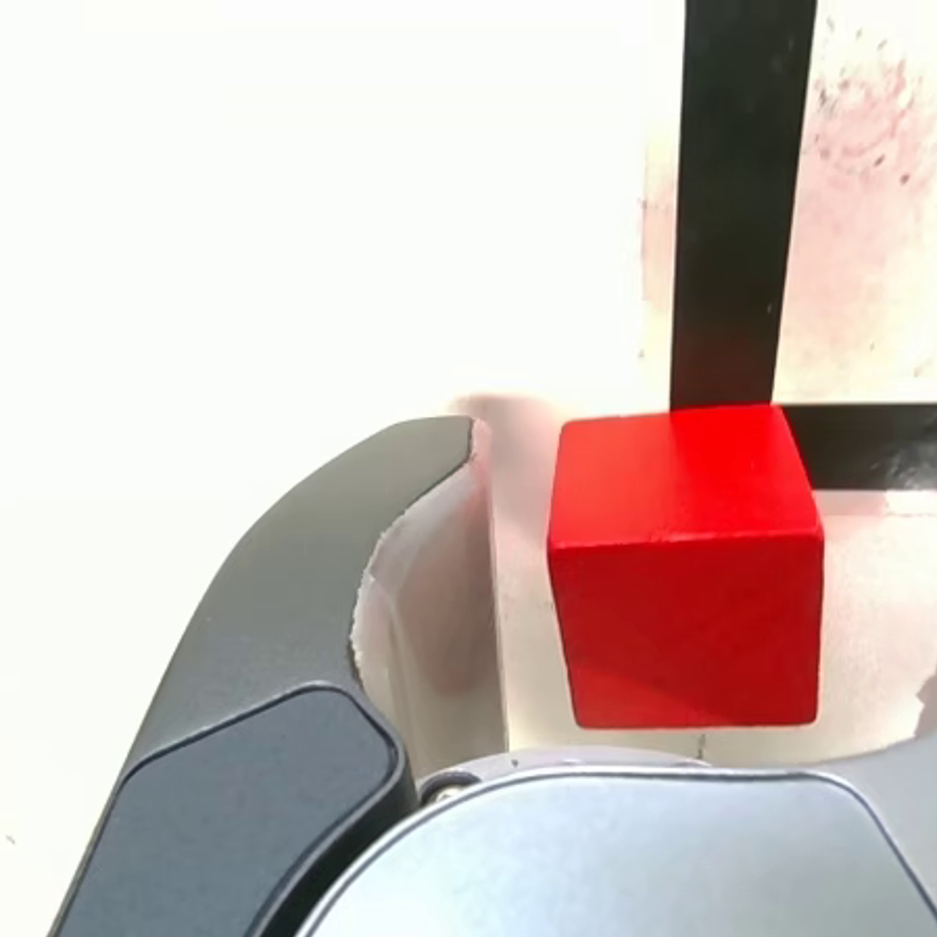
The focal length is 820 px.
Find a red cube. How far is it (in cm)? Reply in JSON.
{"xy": [683, 541], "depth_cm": 11.8}
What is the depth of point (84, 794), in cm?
24.6
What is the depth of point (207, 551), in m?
0.186
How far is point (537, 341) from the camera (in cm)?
14.7
